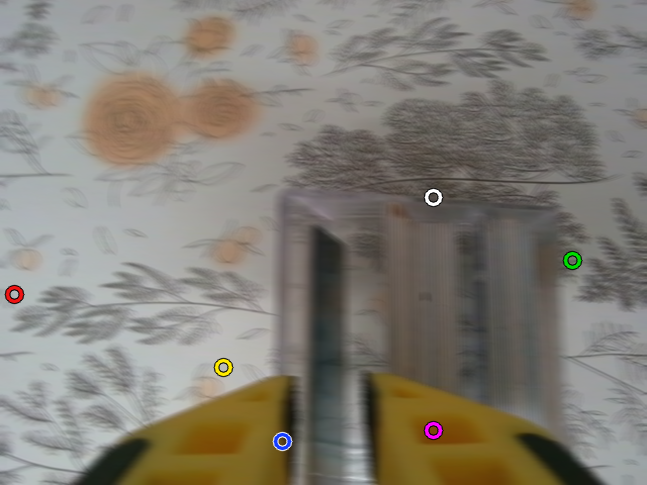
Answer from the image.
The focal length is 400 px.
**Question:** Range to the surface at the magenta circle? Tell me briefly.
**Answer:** 71 mm.

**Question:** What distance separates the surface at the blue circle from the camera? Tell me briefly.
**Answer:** 78 mm, roughly.

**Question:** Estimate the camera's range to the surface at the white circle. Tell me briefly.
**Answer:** About 187 mm from the camera.

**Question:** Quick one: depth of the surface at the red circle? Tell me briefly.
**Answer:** The depth is 172 mm.

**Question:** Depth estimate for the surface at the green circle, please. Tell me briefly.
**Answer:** It's about 187 mm away.

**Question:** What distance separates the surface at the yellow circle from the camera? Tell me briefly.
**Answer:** Around 173 mm.

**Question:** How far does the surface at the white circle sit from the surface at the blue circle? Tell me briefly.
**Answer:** Around 139 mm.

